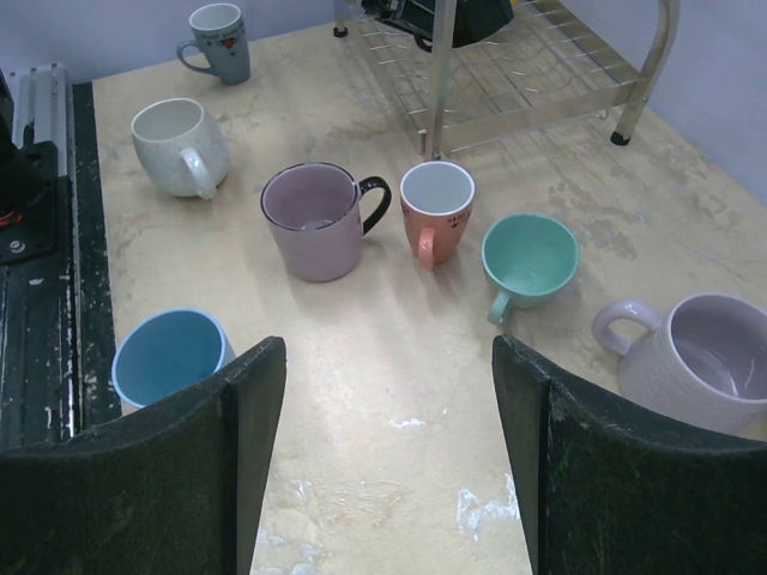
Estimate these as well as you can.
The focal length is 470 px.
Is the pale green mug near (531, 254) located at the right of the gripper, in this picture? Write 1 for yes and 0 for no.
1
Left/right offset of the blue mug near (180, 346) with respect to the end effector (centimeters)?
16.5 to the left
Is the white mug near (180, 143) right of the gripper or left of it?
left
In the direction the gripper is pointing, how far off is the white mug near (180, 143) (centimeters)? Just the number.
34.6
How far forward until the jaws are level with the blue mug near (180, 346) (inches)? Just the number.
4.6
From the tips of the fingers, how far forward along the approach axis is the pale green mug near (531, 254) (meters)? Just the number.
0.237
